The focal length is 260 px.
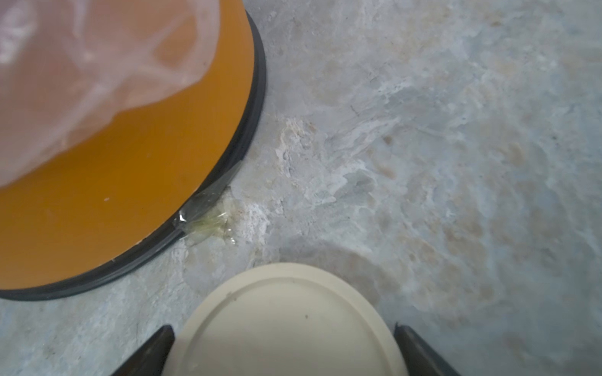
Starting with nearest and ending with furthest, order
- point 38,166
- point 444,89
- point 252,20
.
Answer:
point 38,166 < point 444,89 < point 252,20

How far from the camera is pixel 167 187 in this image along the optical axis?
0.104m

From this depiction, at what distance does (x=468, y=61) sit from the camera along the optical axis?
0.148 meters

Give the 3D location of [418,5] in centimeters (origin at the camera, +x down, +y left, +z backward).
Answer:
(-10.8, -7.4, -16.8)

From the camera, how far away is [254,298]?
0.091 meters

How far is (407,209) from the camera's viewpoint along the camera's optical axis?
0.120 meters

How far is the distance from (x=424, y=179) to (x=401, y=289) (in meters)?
0.049

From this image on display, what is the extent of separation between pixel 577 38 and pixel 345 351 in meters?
0.190

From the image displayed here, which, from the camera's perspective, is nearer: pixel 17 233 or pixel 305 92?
pixel 17 233

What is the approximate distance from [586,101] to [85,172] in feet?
0.688

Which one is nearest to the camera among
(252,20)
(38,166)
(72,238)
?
(38,166)

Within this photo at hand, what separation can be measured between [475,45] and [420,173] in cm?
8.4

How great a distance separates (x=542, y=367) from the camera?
9.3 cm

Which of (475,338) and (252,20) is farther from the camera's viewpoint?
(252,20)

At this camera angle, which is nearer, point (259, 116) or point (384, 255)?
point (384, 255)

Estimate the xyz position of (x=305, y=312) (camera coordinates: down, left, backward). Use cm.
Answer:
(4.1, -0.1, -8.9)

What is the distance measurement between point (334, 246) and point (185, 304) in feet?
0.237

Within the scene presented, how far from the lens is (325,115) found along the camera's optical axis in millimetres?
145

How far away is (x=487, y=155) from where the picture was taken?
0.126 meters

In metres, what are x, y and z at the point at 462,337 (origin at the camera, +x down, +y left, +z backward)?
(0.053, -0.061, -0.099)

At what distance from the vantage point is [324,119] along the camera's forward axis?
144 mm

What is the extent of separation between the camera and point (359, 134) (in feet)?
0.453

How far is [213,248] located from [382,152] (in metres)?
0.096
